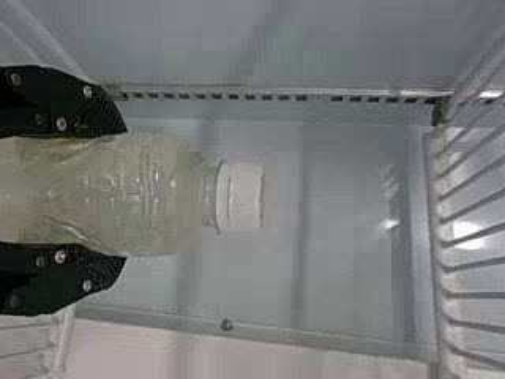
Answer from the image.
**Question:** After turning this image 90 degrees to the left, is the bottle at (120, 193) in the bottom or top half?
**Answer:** bottom

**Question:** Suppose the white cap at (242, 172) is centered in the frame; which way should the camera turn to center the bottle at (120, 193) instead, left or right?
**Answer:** left

